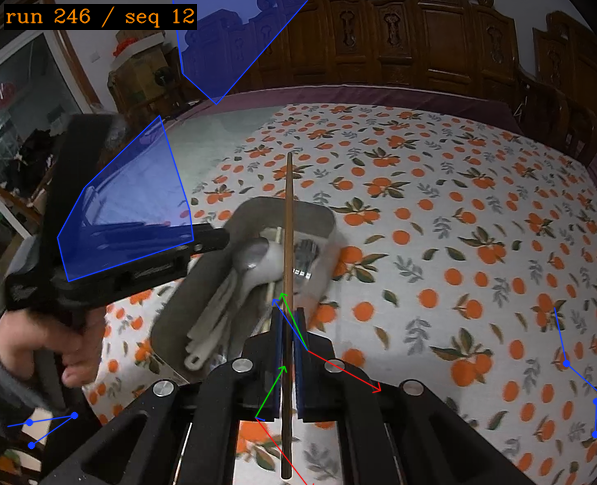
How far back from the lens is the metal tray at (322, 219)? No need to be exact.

Close to 27 cm.

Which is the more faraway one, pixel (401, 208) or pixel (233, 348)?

Pixel (401, 208).

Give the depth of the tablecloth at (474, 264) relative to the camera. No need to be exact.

It's about 23 cm away.

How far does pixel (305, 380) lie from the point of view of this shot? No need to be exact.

It's 7 cm away.

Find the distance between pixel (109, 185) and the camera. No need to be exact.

68 cm from the camera.

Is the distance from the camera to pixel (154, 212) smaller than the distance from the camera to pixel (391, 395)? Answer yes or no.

no

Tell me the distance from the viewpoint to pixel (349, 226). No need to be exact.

Looks like 31 cm.

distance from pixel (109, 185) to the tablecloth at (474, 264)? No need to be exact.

About 99 cm.

